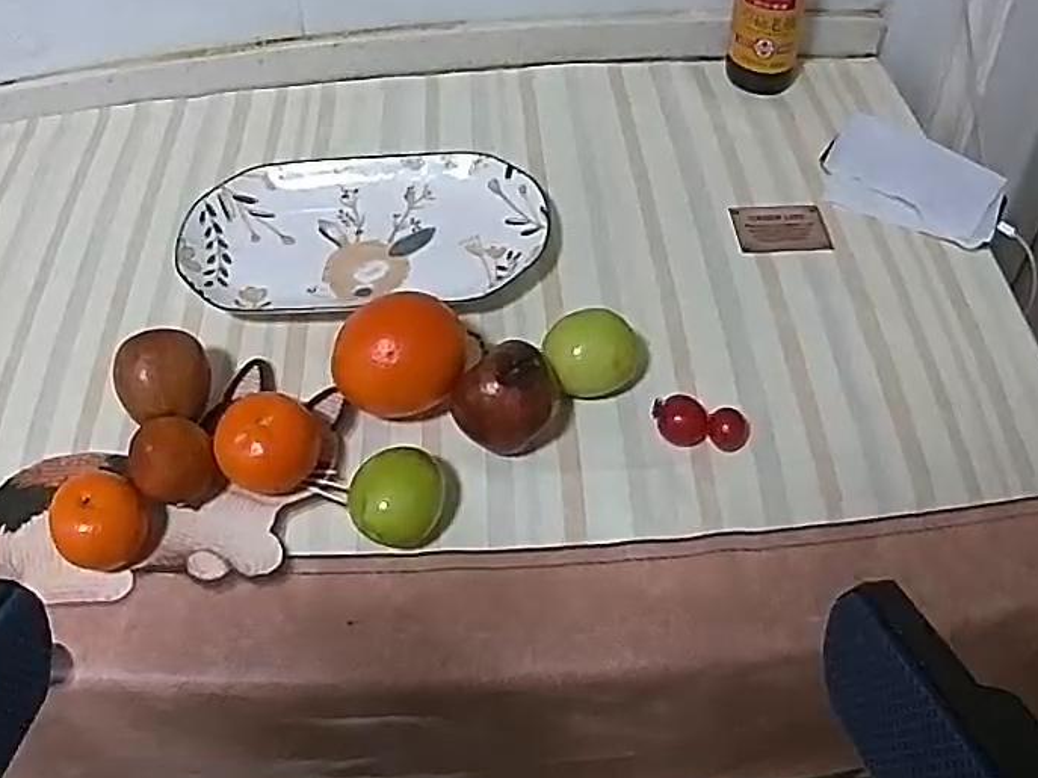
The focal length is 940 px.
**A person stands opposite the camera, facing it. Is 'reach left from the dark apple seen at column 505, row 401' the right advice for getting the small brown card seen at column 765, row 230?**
Yes.

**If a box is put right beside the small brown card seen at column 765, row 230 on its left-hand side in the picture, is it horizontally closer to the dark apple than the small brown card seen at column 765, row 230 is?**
Yes.

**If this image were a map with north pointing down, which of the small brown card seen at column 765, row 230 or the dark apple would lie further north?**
The dark apple.

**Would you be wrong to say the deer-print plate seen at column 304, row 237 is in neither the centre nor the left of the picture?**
Yes.

